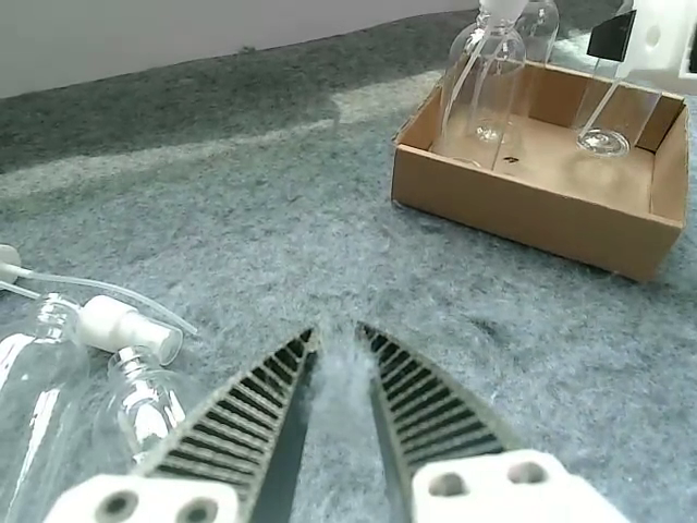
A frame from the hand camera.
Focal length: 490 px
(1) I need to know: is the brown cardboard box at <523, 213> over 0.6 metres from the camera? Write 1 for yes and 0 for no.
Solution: 0
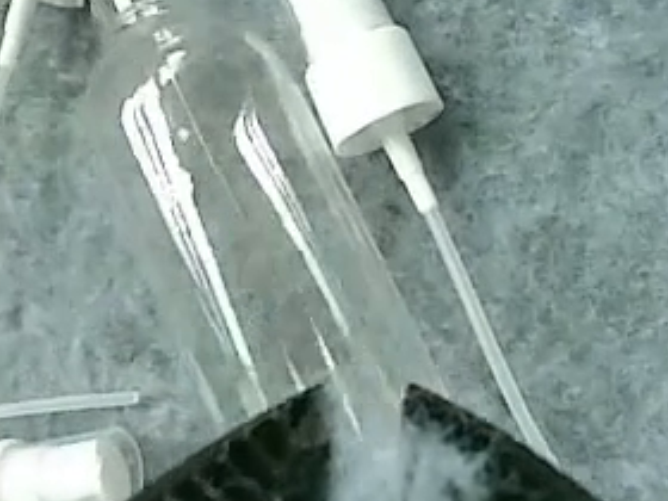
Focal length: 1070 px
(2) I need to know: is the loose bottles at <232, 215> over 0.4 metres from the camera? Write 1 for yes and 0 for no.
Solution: 0
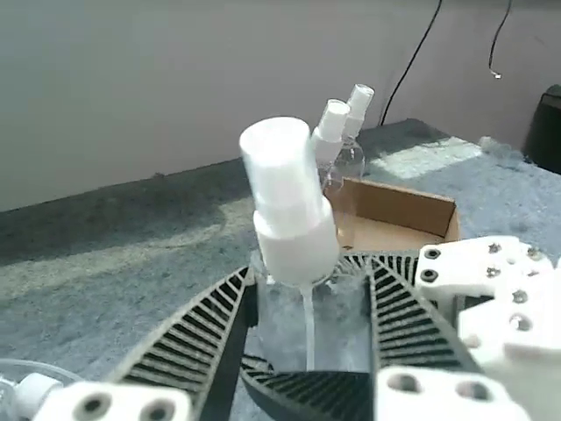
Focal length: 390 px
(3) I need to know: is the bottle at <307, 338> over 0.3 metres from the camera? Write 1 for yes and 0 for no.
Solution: 0
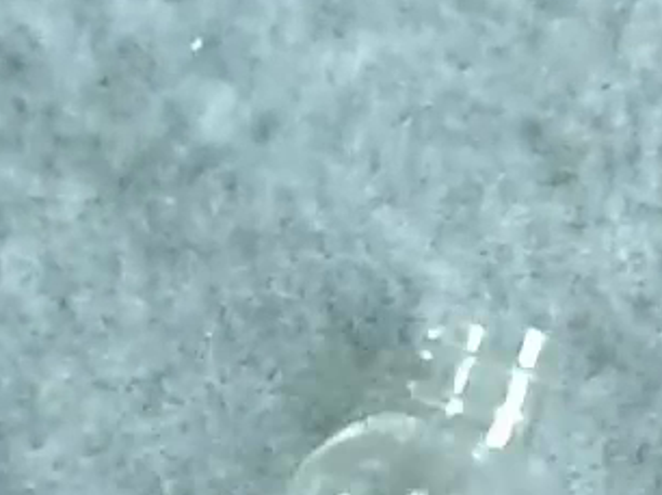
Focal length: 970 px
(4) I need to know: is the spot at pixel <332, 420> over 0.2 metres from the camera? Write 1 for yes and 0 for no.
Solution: 0
